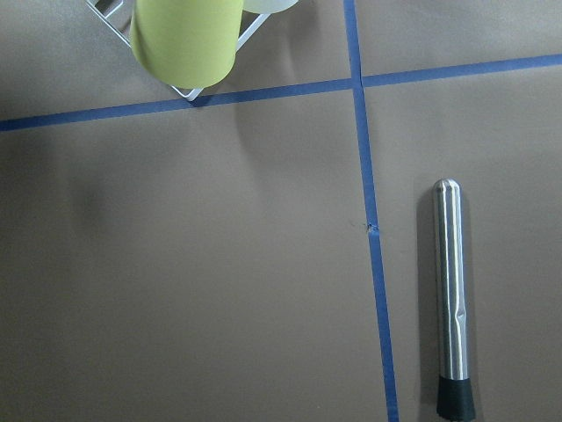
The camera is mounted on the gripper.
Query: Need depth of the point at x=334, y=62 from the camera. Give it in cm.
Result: Estimated at 37.3 cm.
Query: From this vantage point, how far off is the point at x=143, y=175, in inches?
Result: Roughly 14.9 in from the viewpoint.
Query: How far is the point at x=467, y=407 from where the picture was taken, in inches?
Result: Looks like 13.9 in.
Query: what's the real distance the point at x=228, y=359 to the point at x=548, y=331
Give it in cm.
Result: My estimate is 29.3 cm.
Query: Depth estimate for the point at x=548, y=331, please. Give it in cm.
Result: It's roughly 36.9 cm from the lens.
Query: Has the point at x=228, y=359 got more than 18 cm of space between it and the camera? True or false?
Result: True.
